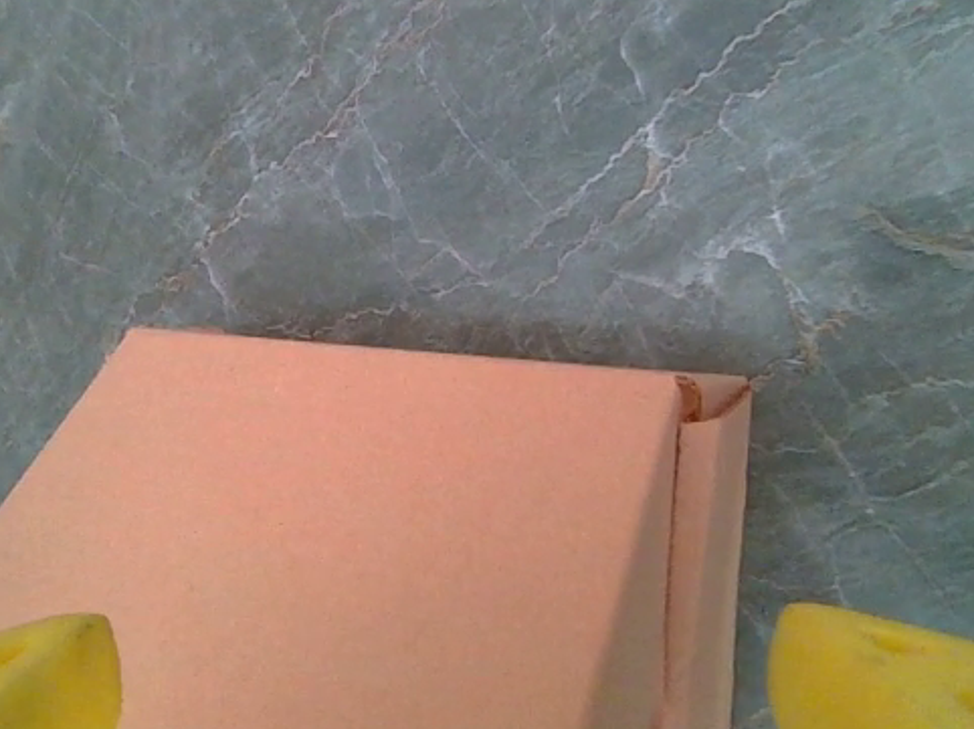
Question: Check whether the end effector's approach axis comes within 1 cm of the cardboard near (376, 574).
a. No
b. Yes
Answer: a.

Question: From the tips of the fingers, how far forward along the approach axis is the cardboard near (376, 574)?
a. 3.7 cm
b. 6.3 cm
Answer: a.

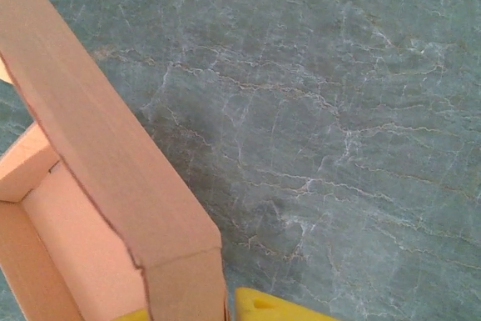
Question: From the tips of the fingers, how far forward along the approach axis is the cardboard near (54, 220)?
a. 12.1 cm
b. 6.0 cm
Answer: a.

